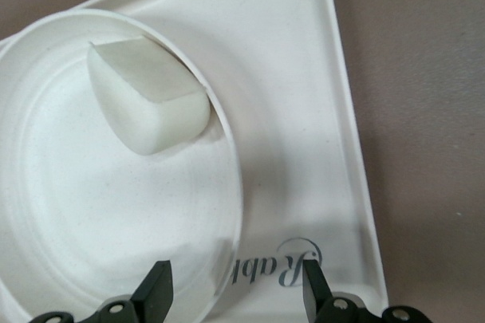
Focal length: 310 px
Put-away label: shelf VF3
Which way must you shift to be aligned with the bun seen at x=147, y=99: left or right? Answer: Left.
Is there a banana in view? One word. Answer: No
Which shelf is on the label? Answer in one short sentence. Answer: The label says shelf VF3.
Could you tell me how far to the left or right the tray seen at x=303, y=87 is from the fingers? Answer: 3.5 cm to the right.
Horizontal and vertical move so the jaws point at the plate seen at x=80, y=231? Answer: 11.3 cm to the left, 0.3 cm up.
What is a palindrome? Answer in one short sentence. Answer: A palindrome is a word or phrase that reads the same forwards and backwards.
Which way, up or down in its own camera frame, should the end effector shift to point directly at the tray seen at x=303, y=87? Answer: Up.
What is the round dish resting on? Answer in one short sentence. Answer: The round dish is resting on a white tray.
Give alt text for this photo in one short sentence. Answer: A pale, smooth, rounded piece sits in a white round dish on a white tray, with black gripper fingers below.
